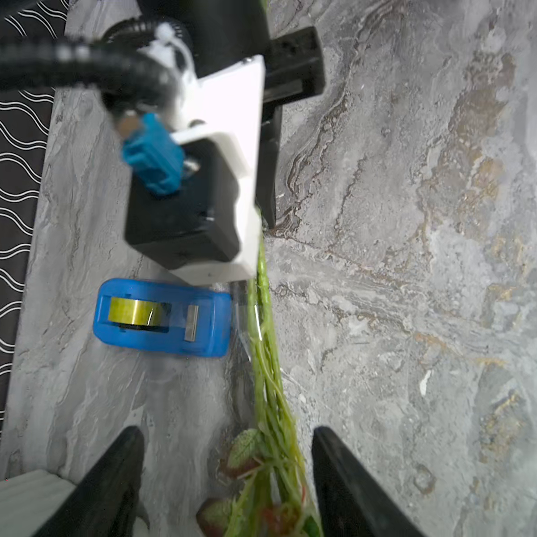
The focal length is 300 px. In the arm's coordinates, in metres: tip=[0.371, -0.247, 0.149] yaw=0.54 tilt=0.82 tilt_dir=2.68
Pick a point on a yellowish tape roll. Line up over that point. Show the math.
Yellowish tape roll: at (132, 315)
Going straight down, the gripper lands at: (328, 365)
Error right in the image ≈ -0.132 m
Error up in the image ≈ 0.034 m
Image right, in the arm's axes = (cos(yaw), sin(yaw)) = (cos(0.54), sin(0.54)) = (0.858, 0.514)
Image up, in the arm's axes = (-sin(yaw), cos(yaw)) = (-0.514, 0.858)
Move = error right * image right + error up * image up = -0.132 * (0.858, 0.514) + 0.034 * (-0.514, 0.858) = (-0.131, -0.039) m
Target = tip + move = (0.371, -0.247) + (-0.131, -0.039) = (0.240, -0.286) m
Length of the move = sqrt((-0.131)^2 + (-0.039)^2) = 0.137 m
Lined up already (within 0.02 m)? 0.137 >= 0.02, so no
